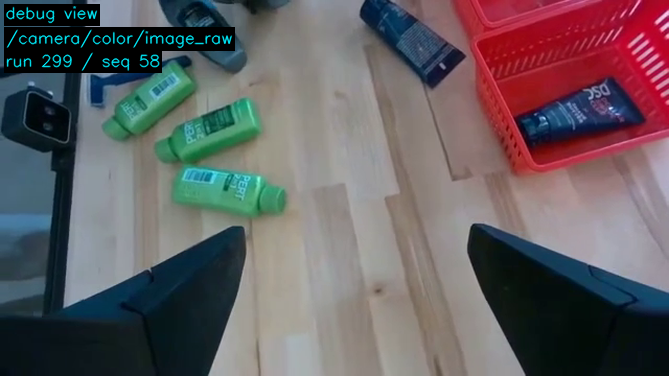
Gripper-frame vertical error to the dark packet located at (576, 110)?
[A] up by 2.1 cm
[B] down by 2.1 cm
[A] up by 2.1 cm

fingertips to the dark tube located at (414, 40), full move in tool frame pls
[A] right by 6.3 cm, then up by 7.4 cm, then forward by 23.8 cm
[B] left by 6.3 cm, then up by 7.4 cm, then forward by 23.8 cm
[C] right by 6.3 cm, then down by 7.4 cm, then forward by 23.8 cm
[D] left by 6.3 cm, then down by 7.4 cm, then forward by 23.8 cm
[A] right by 6.3 cm, then up by 7.4 cm, then forward by 23.8 cm

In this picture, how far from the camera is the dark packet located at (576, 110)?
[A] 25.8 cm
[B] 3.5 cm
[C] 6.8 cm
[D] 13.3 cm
[A] 25.8 cm

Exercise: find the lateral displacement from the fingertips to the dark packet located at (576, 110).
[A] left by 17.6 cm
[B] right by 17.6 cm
[B] right by 17.6 cm

